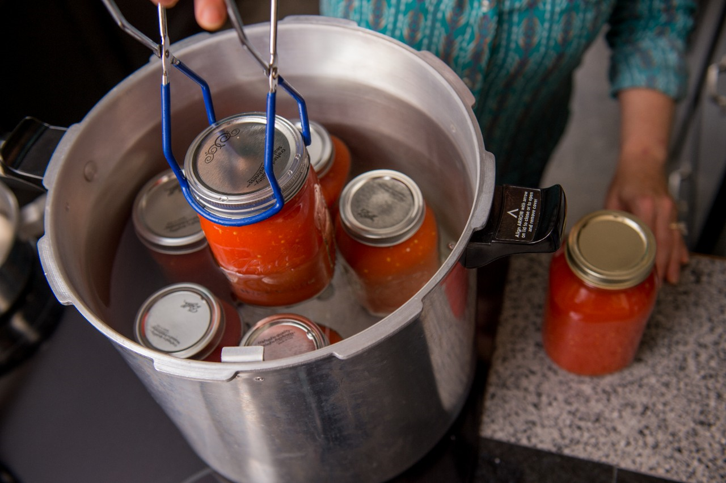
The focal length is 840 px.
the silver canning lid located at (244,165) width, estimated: 8.6cm.
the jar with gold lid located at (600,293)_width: 8.6cm.
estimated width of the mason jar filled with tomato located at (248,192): 9.1cm.
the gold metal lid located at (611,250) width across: 7.2cm.
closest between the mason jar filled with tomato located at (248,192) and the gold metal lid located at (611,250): The mason jar filled with tomato.
